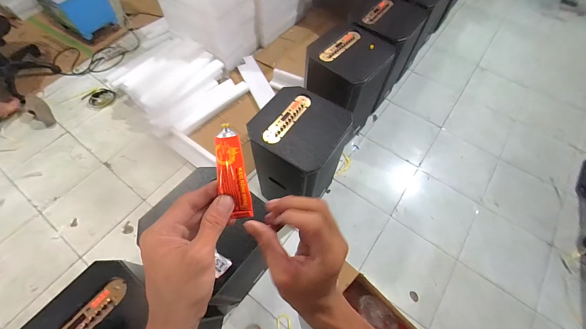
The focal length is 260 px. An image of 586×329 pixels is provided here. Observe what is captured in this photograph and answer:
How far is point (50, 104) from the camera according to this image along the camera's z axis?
1.689 meters

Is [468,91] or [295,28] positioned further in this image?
[295,28]

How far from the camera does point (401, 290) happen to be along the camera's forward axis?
1.287m

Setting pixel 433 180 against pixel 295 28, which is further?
pixel 295 28

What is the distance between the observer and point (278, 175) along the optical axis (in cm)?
111.8

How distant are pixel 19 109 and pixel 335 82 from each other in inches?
79.24

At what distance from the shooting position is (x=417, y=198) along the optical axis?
157.9cm

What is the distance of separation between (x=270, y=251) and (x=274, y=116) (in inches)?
33.69

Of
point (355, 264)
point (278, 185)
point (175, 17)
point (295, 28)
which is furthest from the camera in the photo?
point (295, 28)

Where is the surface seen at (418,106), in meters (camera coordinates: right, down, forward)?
(0.895, -0.415, 1.840)

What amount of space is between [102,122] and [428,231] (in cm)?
216.2

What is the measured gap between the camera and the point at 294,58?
2037 mm

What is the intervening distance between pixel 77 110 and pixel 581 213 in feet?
10.468

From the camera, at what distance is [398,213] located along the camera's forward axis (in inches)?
57.57

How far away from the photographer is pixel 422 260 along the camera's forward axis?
136.0cm

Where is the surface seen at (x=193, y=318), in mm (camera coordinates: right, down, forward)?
(-83, 130, 217)

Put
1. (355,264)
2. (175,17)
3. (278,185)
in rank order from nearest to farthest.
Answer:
1. (278,185)
2. (355,264)
3. (175,17)

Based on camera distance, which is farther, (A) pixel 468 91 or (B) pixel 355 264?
(A) pixel 468 91

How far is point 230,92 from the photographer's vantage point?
1810mm

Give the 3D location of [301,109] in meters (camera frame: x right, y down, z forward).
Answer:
(0.035, -0.233, 1.082)

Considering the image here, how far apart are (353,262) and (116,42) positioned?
2331 mm

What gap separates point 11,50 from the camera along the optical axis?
1809 millimetres

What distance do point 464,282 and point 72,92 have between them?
8.991 ft
